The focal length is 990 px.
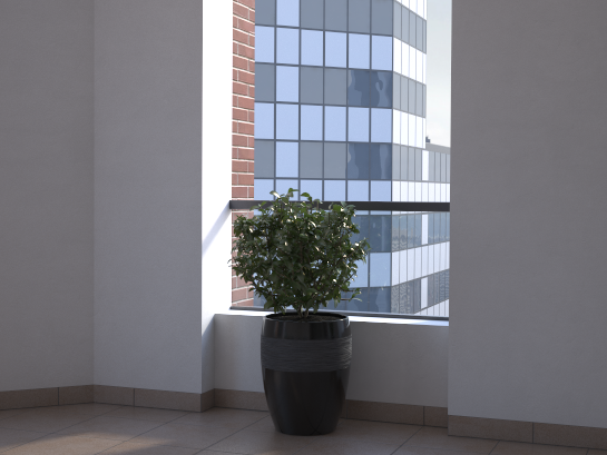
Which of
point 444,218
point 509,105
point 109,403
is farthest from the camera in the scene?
point 109,403

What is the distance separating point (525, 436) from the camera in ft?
14.9

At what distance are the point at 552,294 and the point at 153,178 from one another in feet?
7.00

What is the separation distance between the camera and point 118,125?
5.27 m

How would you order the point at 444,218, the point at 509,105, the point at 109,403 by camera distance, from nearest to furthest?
the point at 509,105, the point at 444,218, the point at 109,403

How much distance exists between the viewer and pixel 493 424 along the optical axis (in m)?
4.58

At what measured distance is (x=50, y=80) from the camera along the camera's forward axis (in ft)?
17.1

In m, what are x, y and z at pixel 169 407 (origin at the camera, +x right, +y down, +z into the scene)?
(-0.70, 0.95, 5.21)

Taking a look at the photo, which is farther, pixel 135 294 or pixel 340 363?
pixel 135 294

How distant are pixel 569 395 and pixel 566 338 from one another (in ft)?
0.84

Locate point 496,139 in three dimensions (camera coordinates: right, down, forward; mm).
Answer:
(890, -406, 4541)

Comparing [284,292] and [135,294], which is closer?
[284,292]

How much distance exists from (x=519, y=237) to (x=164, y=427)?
1929 millimetres

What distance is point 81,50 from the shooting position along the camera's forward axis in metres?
5.29

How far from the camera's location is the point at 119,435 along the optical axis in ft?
15.3

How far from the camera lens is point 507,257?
4.54 meters

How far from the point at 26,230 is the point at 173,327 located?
3.03 ft

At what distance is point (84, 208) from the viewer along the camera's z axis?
5320mm

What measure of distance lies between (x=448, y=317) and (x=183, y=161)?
5.19 ft

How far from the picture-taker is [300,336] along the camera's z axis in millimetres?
4566

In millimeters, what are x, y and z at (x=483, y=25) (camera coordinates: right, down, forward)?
(835, -938, 4545)

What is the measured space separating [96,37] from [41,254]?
1.19 meters

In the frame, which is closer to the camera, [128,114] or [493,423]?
[493,423]
